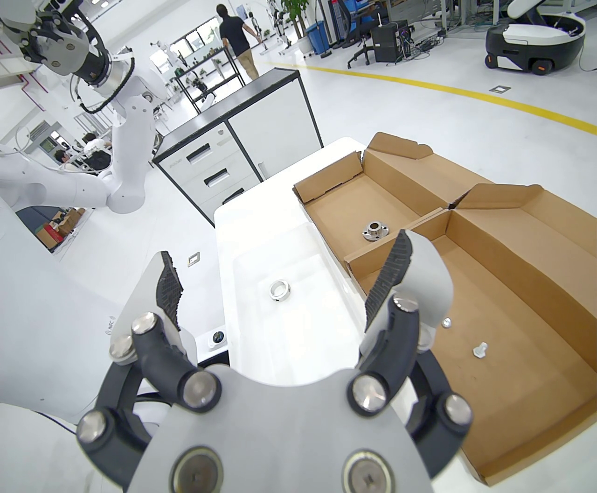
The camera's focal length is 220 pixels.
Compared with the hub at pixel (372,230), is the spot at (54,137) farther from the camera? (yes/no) yes
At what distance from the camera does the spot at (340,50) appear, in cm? 413.9 cm from the camera.
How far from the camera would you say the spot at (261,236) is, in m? 0.665 m from the camera.
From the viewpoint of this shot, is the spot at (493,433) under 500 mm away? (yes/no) yes
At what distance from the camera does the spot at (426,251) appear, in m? Close to 0.089 m.
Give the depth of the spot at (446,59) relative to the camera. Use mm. 2356 mm.
